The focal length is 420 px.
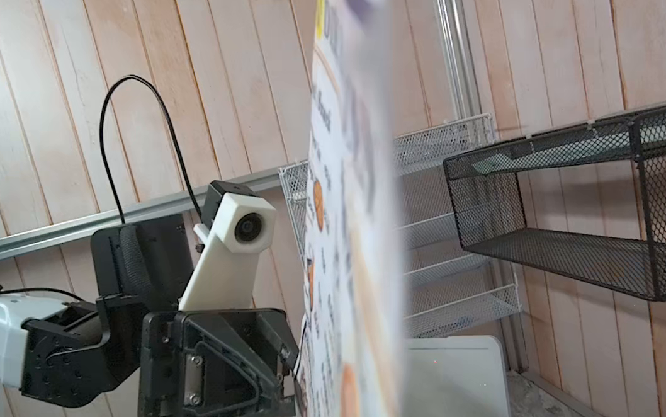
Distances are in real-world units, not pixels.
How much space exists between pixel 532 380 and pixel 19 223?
88.0 centimetres

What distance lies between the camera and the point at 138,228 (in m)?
0.312

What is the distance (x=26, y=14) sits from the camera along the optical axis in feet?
2.212

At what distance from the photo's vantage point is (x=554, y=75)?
1.859ft

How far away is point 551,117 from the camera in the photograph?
0.581 m

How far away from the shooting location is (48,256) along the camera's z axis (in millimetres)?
678

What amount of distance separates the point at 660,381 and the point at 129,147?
808mm

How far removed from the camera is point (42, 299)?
34.4cm

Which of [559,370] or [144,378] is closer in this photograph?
[144,378]

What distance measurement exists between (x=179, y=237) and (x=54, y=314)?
0.114 metres

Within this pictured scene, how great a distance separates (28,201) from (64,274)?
12.1 cm

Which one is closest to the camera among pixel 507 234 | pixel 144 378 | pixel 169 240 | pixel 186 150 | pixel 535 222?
pixel 144 378

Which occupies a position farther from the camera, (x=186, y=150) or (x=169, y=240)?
(x=186, y=150)

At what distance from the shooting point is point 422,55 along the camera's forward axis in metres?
0.755

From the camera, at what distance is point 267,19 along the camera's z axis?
2.377 feet

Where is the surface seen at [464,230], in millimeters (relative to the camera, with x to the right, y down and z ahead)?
(194, 32, 619)

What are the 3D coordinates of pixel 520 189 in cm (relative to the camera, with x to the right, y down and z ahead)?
(28.8, -2.5, 64.6)
